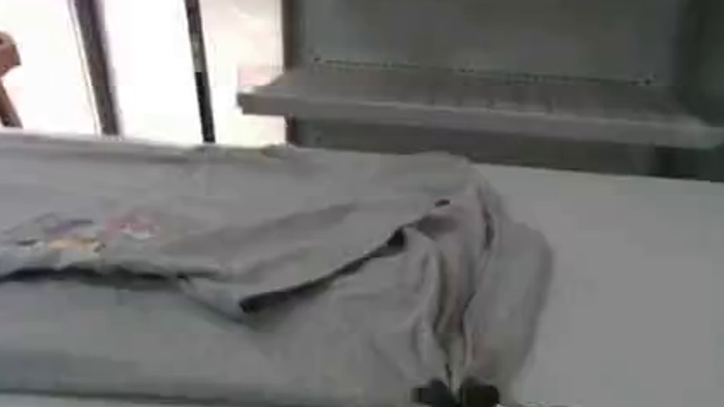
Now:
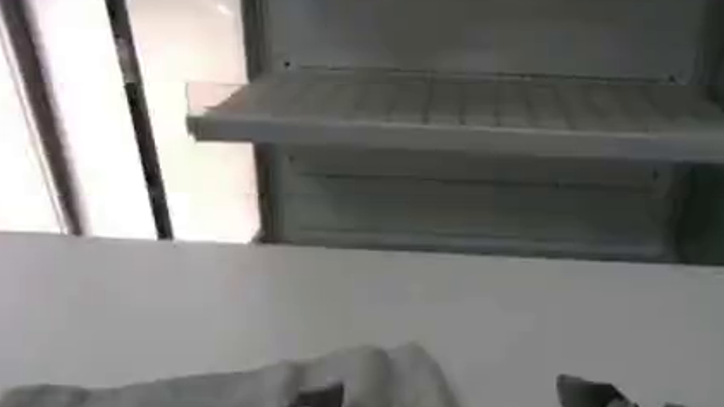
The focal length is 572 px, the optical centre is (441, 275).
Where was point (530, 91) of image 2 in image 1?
[523, 86]
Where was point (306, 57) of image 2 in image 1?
[335, 53]
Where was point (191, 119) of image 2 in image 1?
[240, 95]
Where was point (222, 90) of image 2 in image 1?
[264, 75]
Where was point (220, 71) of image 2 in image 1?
[261, 59]
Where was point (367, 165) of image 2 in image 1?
[382, 148]
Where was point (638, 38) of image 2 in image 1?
[619, 45]
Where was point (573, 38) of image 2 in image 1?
[563, 44]
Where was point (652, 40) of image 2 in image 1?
[631, 47]
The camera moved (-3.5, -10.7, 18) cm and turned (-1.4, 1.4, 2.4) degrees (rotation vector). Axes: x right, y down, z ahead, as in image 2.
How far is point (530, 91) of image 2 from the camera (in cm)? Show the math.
Match in image 1: (523, 86)
Lens distortion: small
Corrected for the turn = (523, 86) rotated by (1.4, -1.4, -2.4) degrees = (501, 68)
Shift in x = 501 - 530 = -29 px
Pixels from centre = 501 - 441 = 60 px
Depth = (focal length * move right - pixels from centre * move ahead) / shift = (572 * (-3.5) - 60 * 18) / (-29) = (-2002 - 1080) / (-29) = -3082 / (-29) = 106.3 cm
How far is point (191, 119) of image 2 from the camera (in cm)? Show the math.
Match in image 1: (240, 95)
Lens distortion: small
Corrected for the turn = (240, 95) rotated by (1.4, -1.4, -2.4) degrees = (215, 87)
Shift in y = 87 - 119 = -32 px
Pixels from centre = 87 - 275 = -188 px
Depth = (focal length * move down - pixels from centre * move ahead) / shift = (572 * (-10.7) - (-188) * 18) / (-32) = (-6120.4 - (-3384)) / (-32) = -2736.4 / (-32) = 85.5 cm
